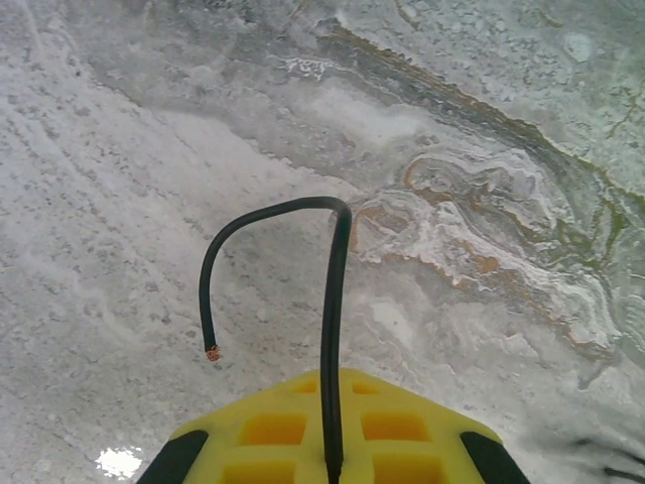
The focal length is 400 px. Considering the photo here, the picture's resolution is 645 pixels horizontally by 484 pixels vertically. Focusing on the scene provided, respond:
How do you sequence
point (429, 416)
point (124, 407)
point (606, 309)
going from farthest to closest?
point (606, 309)
point (124, 407)
point (429, 416)

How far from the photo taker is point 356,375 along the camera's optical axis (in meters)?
0.085

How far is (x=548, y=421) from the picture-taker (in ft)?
0.416

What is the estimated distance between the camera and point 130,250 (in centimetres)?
11.4

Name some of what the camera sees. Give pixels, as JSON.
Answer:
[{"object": "black wire", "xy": [333, 282]}]

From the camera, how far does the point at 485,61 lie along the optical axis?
132 millimetres

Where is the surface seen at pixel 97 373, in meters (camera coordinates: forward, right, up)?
(0.111, -0.065, -0.037)

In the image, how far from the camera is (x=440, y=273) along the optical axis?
125mm

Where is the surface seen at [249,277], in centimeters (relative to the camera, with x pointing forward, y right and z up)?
(11.8, -2.3, -1.0)

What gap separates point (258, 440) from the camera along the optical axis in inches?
2.82

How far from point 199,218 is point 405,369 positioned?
78mm

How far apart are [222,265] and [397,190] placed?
0.193ft

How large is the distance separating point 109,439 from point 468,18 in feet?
0.563

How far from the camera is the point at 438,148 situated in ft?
0.420

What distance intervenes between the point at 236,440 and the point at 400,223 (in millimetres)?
82

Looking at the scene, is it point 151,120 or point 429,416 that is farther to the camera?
point 151,120

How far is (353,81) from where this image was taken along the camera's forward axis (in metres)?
0.126

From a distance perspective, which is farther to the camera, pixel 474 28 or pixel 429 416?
pixel 474 28
